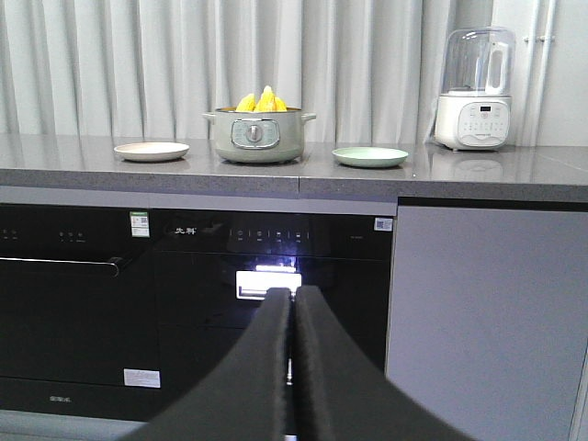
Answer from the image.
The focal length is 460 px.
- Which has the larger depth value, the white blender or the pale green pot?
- The white blender
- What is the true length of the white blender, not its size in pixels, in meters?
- 0.36 m
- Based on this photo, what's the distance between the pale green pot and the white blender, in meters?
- 0.71 m
